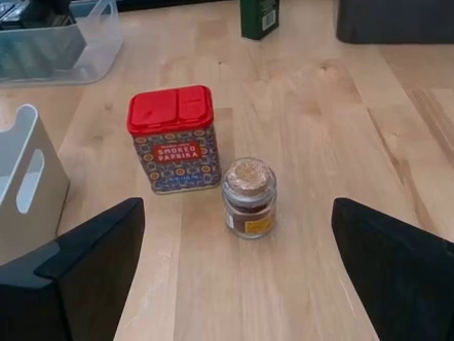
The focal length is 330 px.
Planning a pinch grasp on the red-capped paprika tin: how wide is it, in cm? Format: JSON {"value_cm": 6.2}
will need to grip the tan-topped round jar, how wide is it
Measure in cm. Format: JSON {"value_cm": 3.7}
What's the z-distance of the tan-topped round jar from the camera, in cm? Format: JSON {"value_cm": 22.6}
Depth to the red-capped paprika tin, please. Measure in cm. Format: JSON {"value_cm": 25.1}
